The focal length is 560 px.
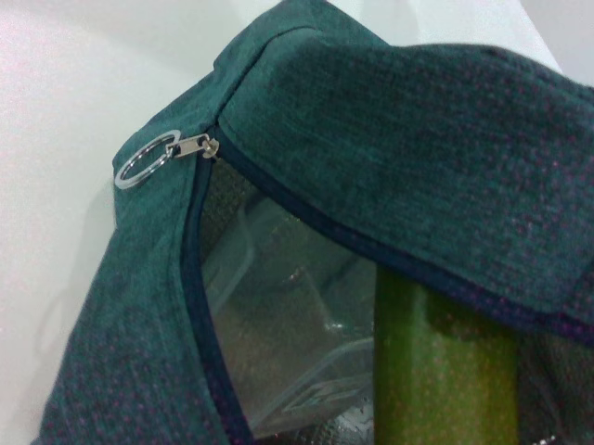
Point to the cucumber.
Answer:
(445,370)

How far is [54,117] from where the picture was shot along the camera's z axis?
24.9 centimetres

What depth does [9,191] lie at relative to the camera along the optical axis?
0.23 m

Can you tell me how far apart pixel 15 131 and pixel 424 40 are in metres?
0.33

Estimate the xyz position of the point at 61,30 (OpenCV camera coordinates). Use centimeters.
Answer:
(-11.0, -8.9, 25.9)

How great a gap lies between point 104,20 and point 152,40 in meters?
0.03

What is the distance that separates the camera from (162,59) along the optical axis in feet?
0.95

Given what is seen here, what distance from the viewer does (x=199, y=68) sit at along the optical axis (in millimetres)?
305

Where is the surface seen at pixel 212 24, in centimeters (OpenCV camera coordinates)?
(-5.1, -11.2, 31.6)

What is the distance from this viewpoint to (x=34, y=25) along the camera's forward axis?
9.87 inches

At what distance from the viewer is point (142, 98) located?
27.9 cm

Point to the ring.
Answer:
[144,159]

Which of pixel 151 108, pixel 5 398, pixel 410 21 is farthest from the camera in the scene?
pixel 410 21

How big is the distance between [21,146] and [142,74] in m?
0.07

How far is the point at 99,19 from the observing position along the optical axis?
272 mm

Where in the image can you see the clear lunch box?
(279, 306)

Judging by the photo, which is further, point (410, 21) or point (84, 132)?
point (410, 21)

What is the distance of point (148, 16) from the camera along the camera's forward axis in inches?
11.44

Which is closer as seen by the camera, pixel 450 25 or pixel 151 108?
pixel 151 108

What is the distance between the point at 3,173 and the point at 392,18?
0.31 m
